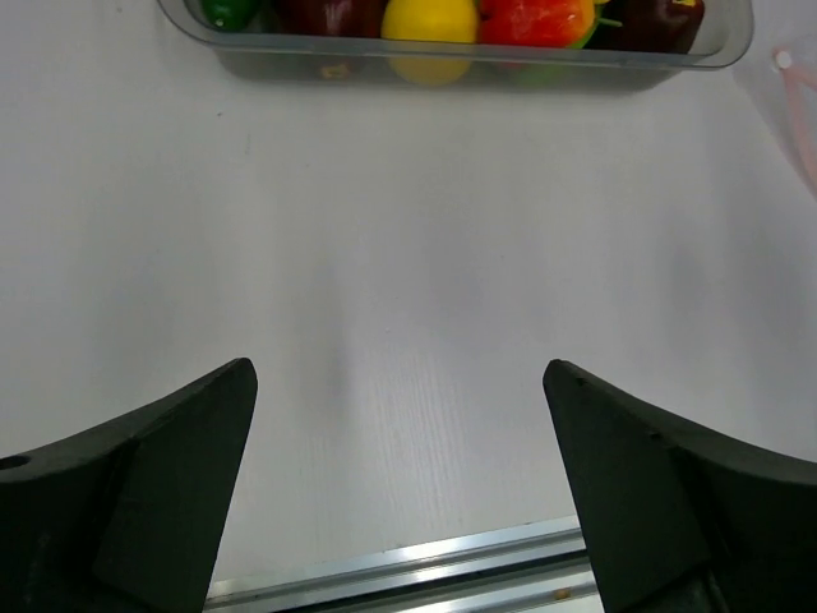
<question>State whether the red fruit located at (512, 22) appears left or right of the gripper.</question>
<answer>It's right for the red fruit located at (512, 22).</answer>
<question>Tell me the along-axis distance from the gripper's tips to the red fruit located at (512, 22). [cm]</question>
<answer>29.4 cm ahead.</answer>
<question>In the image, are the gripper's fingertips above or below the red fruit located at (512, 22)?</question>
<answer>In the image, the gripper's fingertips are below the red fruit located at (512, 22).</answer>
